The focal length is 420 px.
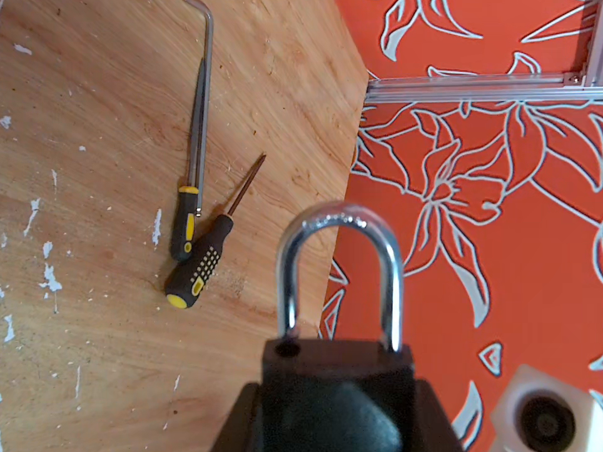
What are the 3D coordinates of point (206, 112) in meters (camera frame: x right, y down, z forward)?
(-0.089, -0.104, 0.402)

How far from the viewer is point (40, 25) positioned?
26.8 cm

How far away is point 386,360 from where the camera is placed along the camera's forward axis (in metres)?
0.091

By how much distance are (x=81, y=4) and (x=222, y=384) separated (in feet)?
1.195

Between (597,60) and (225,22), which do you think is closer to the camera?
(225,22)

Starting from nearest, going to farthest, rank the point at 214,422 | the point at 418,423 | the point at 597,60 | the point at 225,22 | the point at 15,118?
the point at 418,423
the point at 15,118
the point at 225,22
the point at 214,422
the point at 597,60

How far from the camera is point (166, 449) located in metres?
0.419

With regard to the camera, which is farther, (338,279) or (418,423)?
(338,279)

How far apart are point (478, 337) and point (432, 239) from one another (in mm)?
161

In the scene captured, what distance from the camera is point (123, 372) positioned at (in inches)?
14.38

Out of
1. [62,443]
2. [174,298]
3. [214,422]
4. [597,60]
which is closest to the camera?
[62,443]

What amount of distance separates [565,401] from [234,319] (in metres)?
0.367

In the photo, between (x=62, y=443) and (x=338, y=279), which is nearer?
(x=62, y=443)

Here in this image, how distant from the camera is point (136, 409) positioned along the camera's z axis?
382 millimetres

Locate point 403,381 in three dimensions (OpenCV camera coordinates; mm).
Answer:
(21, 29, 89)

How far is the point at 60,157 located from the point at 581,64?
2.487ft

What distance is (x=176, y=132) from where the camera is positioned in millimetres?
380

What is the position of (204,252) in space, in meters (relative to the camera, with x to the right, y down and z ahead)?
(-0.086, 0.020, 0.398)

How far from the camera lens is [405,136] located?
31.79 inches

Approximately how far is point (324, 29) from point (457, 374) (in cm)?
53.0

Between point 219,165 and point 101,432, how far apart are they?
0.229 metres

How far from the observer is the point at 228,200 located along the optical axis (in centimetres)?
45.6

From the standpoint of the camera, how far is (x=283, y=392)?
9.0 centimetres
